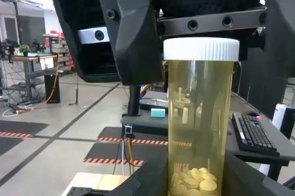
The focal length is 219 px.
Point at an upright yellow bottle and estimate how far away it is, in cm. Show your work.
Position in the image: (200, 124)
Endpoints: (168, 124), (228, 124)
Apparent size = 228 − 168 = 60 px
Physical size ≈ 2.3 cm
Depth = focal length × physical size ÷ apparent size = 219 × 2.3 ÷ 60 = 8.4 cm
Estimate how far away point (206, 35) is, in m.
0.132
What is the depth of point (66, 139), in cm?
277.9
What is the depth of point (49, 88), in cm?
402.6
